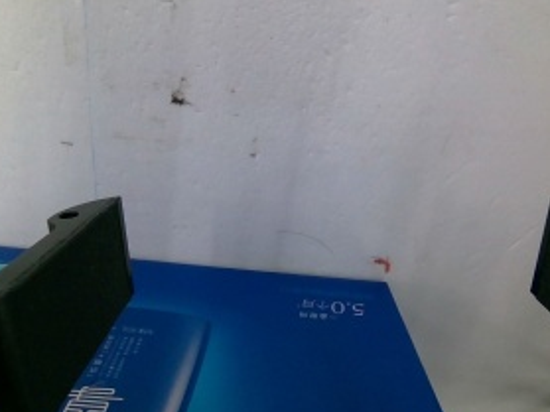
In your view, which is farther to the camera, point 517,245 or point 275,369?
point 517,245

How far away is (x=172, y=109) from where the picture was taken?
0.201 m

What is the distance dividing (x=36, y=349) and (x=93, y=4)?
16.5cm

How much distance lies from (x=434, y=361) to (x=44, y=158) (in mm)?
247

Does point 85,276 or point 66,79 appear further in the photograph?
point 66,79

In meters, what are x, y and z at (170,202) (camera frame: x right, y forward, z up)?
(-0.052, 0.218, 0.002)

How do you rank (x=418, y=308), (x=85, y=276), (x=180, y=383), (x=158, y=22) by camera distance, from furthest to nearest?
(x=418, y=308)
(x=158, y=22)
(x=180, y=383)
(x=85, y=276)

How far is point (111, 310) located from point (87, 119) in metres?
0.138

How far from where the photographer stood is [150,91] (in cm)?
19.8

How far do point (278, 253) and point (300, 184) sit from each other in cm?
4.0

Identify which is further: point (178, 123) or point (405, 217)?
point (405, 217)

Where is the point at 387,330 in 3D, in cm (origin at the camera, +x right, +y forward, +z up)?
(5.2, 19.6, -5.7)

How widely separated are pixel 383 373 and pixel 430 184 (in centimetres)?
9.8

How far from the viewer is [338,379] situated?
16.5 cm

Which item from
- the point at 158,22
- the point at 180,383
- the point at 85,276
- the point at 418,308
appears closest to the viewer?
the point at 85,276

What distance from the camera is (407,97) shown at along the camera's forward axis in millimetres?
200

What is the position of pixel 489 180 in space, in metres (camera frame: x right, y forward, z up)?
(0.112, 0.217, 0.013)

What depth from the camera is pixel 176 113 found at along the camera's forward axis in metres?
0.202

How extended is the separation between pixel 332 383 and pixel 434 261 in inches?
4.13

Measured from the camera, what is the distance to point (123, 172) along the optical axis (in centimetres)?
21.2

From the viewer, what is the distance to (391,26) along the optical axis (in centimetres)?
18.8

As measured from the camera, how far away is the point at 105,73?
0.195 m

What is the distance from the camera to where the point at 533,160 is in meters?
0.213
